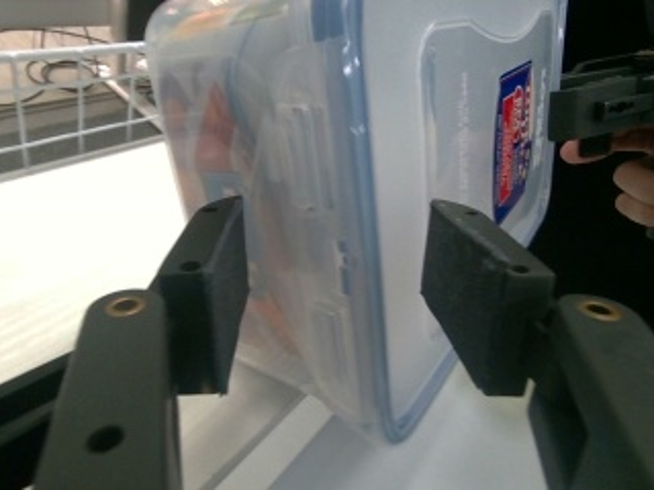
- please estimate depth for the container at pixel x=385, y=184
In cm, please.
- Its depth is about 11.3 cm.
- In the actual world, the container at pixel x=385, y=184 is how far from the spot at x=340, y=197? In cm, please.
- Roughly 1.4 cm in a straight line.
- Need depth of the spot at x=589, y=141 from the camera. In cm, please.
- About 25.8 cm from the camera.
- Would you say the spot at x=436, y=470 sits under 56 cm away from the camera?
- yes
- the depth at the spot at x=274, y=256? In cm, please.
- The camera is 13.5 cm from the spot at x=274, y=256.
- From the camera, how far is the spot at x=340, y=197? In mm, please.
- The depth is 106 mm.
